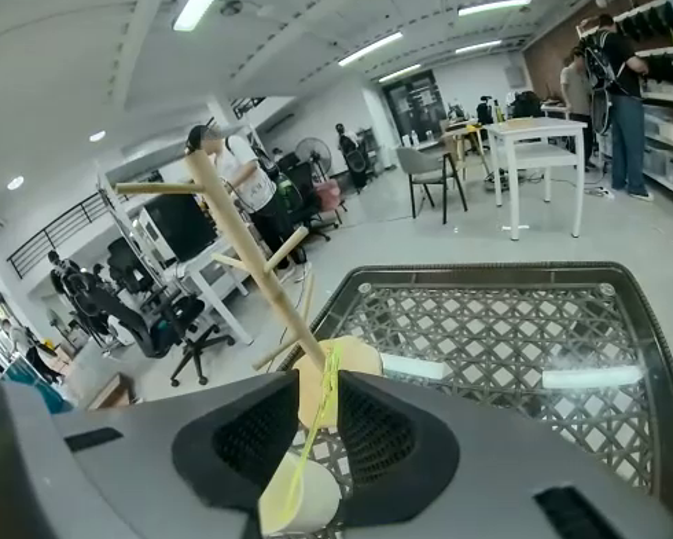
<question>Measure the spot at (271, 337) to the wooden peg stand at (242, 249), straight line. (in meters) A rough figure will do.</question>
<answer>Around 1.42m</answer>
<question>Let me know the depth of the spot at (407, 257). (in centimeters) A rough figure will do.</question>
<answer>Around 164cm</answer>
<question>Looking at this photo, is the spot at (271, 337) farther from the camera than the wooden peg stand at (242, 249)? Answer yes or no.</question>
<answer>Yes</answer>
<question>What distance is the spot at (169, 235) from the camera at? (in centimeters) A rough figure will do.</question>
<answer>Around 109cm</answer>
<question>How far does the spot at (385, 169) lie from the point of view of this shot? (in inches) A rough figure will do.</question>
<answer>Around 196in</answer>
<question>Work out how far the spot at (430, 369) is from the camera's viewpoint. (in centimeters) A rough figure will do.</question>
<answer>Around 28cm</answer>
